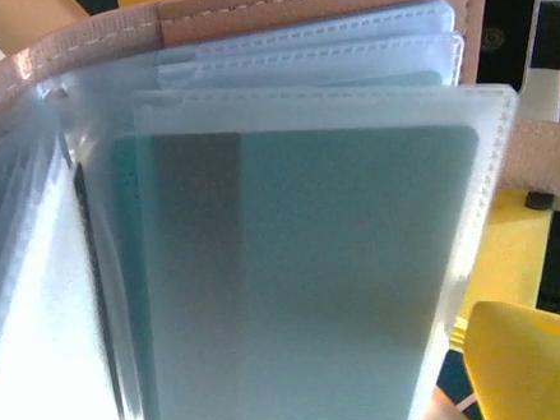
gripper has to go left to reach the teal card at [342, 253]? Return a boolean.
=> false
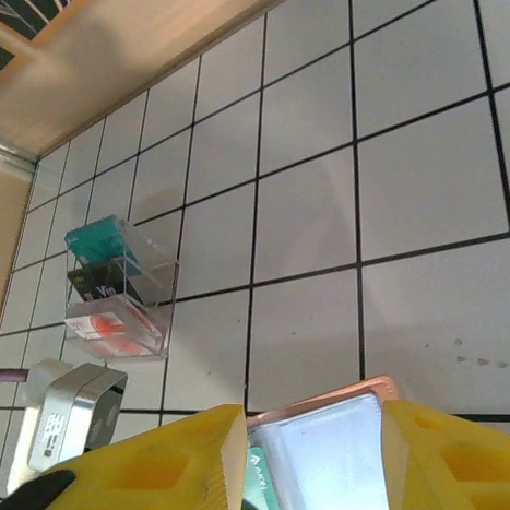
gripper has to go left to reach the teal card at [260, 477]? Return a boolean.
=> true
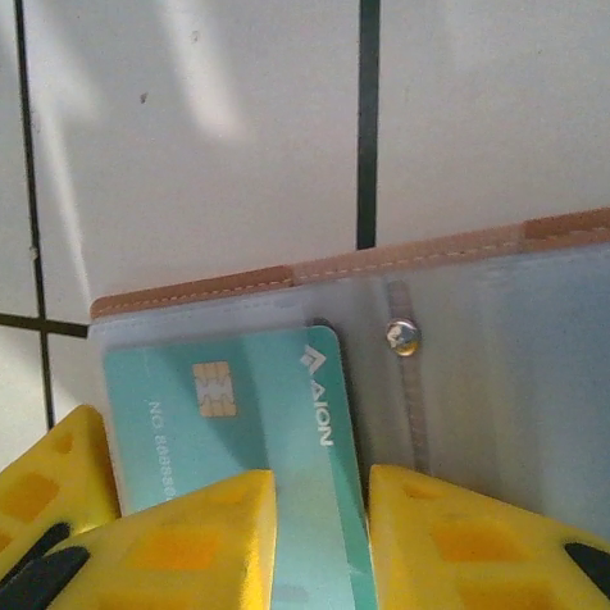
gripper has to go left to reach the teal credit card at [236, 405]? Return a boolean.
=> true
